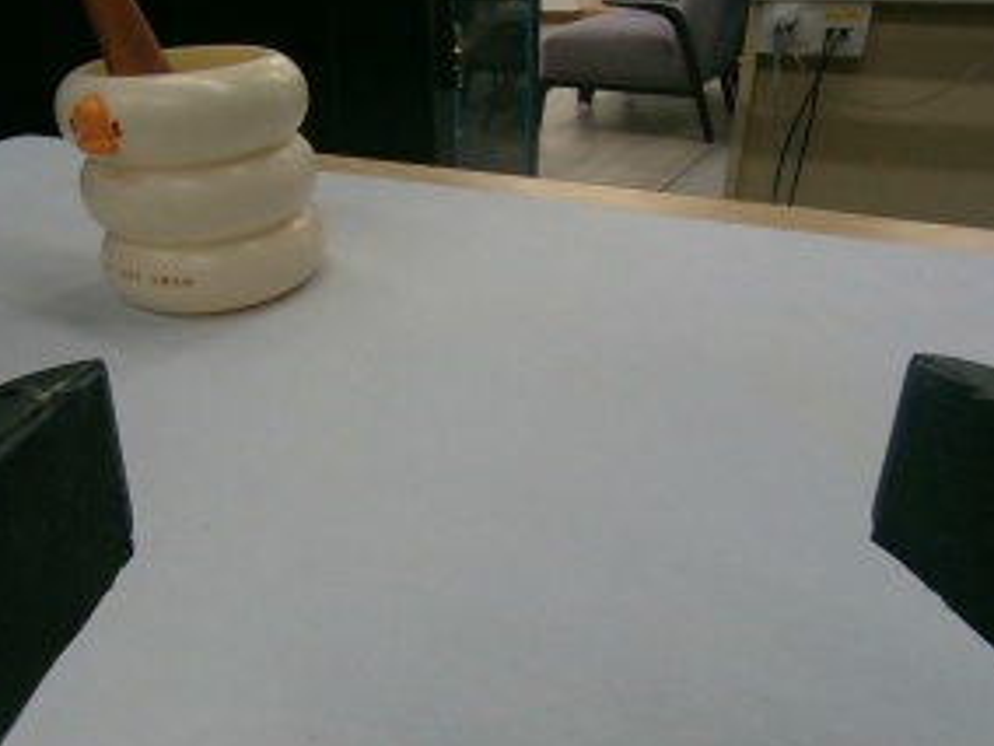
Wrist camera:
[INFO] object width the cream holder: 9.5 centimetres
[INFO] distance from camera to the cream holder: 30.4 centimetres
